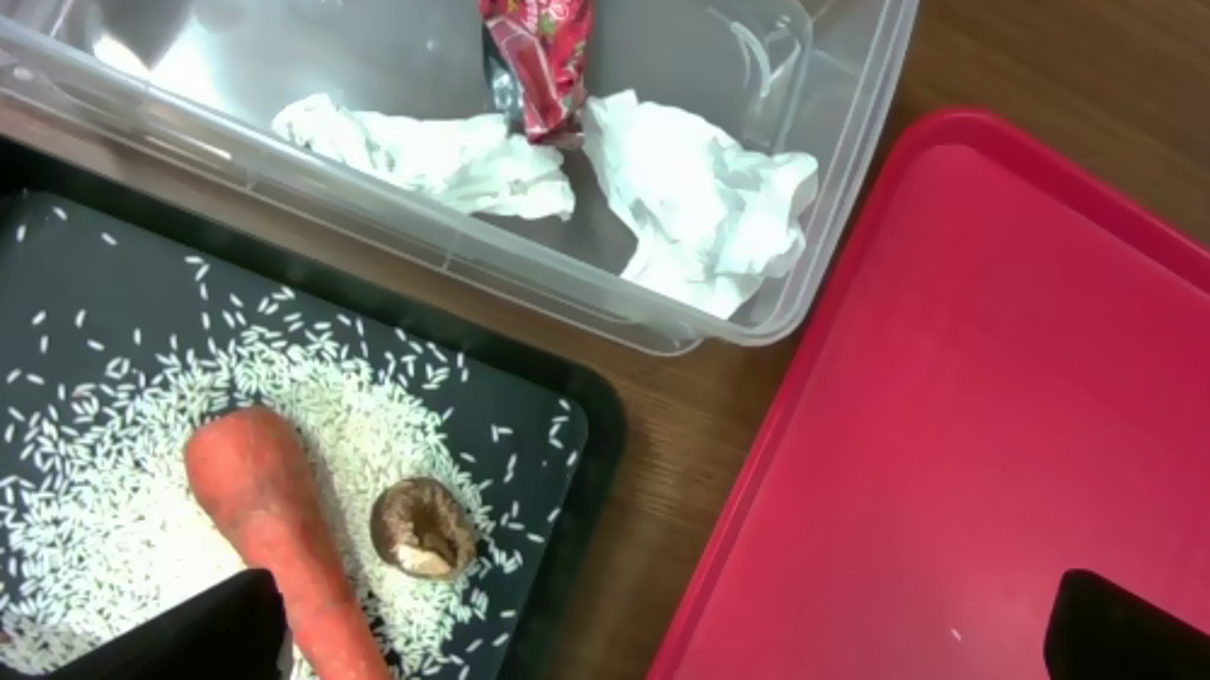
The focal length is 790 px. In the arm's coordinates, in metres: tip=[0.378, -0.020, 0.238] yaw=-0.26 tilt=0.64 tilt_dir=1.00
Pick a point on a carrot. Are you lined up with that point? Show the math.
Carrot: pixel (286, 536)
Where the gripper would land if it went straight down: (543, 494)
Error right in the image ≈ -0.093 m
Error up in the image ≈ -0.012 m
Image right, in the arm's axes = (cos(yaw), sin(yaw)) = (cos(-0.26), sin(-0.26)) = (0.966, -0.257)
Image up, in the arm's axes = (-sin(yaw), cos(yaw)) = (0.257, 0.966)
Move = error right × image right + error up × image up = -0.093 × (0.966, -0.257) + (-0.012) × (0.257, 0.966) = (-0.093, 0.012) m
Target = tip + move = (0.378, -0.020) + (-0.093, 0.012) = (0.285, -0.008) m
Distance to move = √((-0.093)² + 0.012²) = 0.094 m
Lined up (within 0.02 m)? 0.094 ≥ 0.02, so no
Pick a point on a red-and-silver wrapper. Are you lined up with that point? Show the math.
Red-and-silver wrapper: pixel (543, 6)
Where the gripper would land if it went straight down: (543, 494)
Error right in the image ≈ -0.008 m
Error up in the image ≈ 0.211 m
Image right, in the arm's axes = (cos(yaw), sin(yaw)) = (cos(-0.26), sin(-0.26)) = (0.966, -0.257)
Image up, in the arm's axes = (-sin(yaw), cos(yaw)) = (0.257, 0.966)
Move = error right × image right + error up × image up = -0.008 × (0.966, -0.257) + 0.211 × (0.257, 0.966) = (0.046, 0.206) m
Target = tip + move = (0.378, -0.020) + (0.046, 0.206) = (0.424, 0.186) m
Distance to move = √(0.046² + 0.206²) = 0.211 m
Lined up (within 0.02 m)? 0.211 ≥ 0.02, so no
